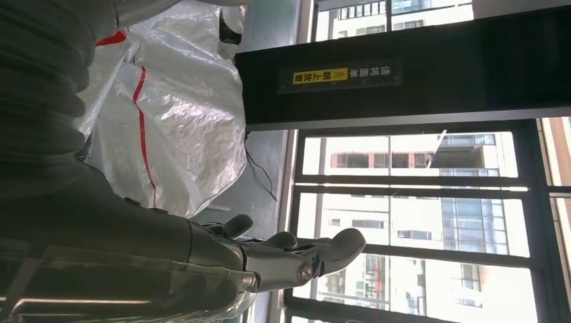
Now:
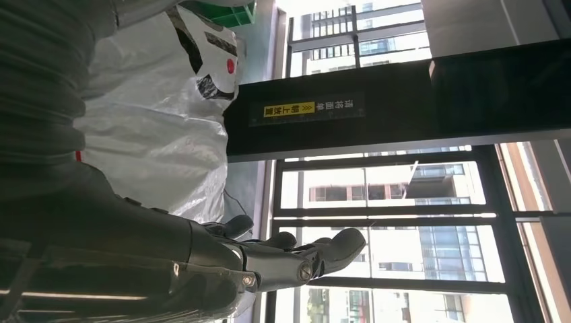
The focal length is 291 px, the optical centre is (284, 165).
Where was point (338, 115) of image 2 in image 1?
[372, 83]
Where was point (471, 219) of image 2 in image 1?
[498, 192]
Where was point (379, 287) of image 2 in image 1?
[396, 255]
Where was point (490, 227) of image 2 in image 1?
[519, 201]
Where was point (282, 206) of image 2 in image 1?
[304, 172]
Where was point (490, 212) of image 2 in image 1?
[521, 186]
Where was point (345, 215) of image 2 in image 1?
[367, 183]
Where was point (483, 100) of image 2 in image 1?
[540, 68]
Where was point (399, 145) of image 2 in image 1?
[438, 117]
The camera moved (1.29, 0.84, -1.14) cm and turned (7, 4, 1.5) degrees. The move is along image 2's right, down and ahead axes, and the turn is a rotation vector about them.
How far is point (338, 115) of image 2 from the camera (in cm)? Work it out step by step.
In image 1: (372, 83)
Lens distortion: small
Corrected for the turn = (372, 83) rotated by (-7, -4, -1.5) degrees = (347, 119)
Shift in x = 347 - 338 = 9 px, too small to triangulate
Depth ≈ 47.9 cm
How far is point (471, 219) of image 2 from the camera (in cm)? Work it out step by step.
In image 1: (498, 192)
Lens distortion: small
Corrected for the turn = (498, 192) rotated by (-7, -4, -1.5) degrees = (473, 221)
Shift in x = 473 - 471 = 2 px, too small to triangulate
Depth ≈ 249.8 cm
